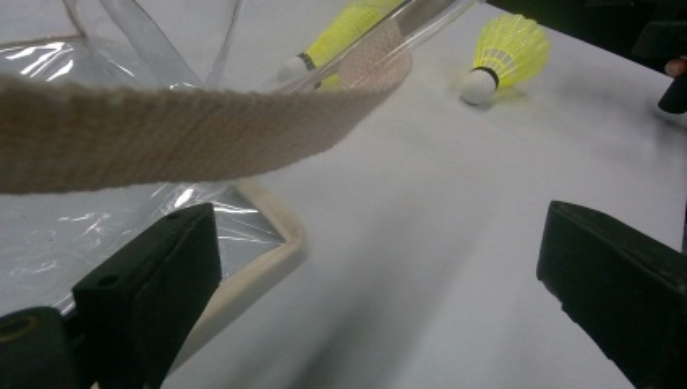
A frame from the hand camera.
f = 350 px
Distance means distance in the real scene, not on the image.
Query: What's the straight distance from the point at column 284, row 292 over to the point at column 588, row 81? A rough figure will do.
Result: 16 in
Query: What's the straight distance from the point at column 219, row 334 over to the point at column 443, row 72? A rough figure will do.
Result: 12 in
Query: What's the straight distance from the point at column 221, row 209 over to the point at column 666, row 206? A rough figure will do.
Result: 12 in
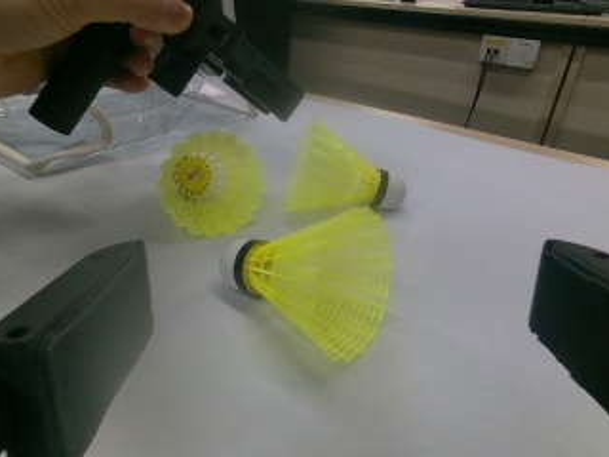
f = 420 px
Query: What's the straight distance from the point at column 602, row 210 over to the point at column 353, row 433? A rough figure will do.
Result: 11 in
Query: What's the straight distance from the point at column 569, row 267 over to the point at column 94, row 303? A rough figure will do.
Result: 3 in
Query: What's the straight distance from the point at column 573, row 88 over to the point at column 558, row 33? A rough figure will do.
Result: 7 in
